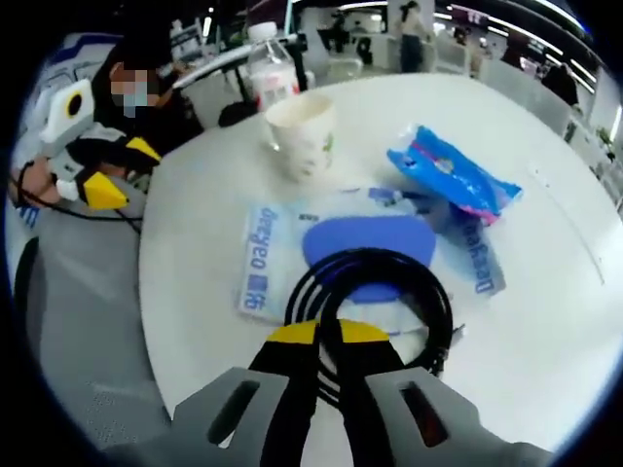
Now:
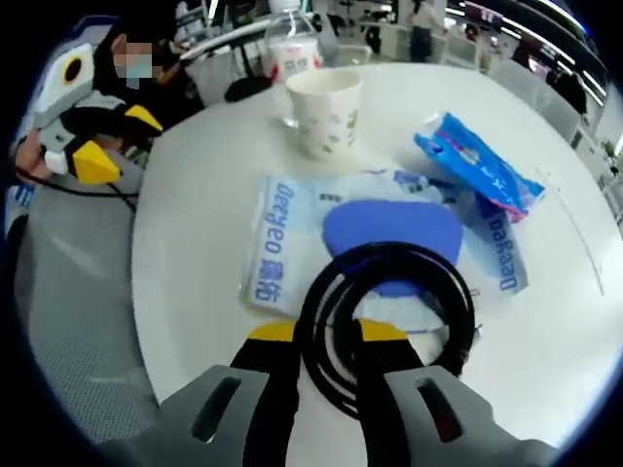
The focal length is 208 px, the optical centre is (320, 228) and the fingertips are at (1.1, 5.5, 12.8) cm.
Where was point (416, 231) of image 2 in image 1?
[389, 241]
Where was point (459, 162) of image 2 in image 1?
[433, 173]
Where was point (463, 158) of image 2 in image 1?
[438, 168]
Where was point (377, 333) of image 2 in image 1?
[357, 334]
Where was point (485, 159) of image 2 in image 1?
[459, 166]
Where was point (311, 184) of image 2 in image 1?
[291, 206]
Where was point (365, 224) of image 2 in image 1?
[341, 238]
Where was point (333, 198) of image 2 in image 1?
[311, 218]
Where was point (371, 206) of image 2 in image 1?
[347, 223]
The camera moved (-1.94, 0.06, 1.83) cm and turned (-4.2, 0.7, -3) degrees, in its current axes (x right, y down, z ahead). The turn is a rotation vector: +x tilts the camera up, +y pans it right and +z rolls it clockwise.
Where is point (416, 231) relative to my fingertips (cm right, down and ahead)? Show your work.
Match in image 1: (389, 241)
Lens distortion: too large to triangulate
Depth ≈ 14.1 cm
Right of the camera ≈ 7.0 cm
Down from the camera ≈ 0.2 cm
Offset = (right, down, depth) - fingertips = (7.0, 0.2, 14.1) - (1.1, 5.5, 12.8) = (5.9, -5.3, 1.3) cm
Between the fingers? no
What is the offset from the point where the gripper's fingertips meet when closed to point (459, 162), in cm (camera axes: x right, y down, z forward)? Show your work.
Match in image 1: (433, 173)
Lens distortion: too large to triangulate
Depth ≈ 14.9 cm
Right of the camera ≈ 12.5 cm
Down from the camera ≈ -5.9 cm
Offset = (right, down, depth) - fingertips = (12.5, -5.9, 14.9) - (1.1, 5.5, 12.8) = (11.4, -11.4, 2.1) cm
Between the fingers? no
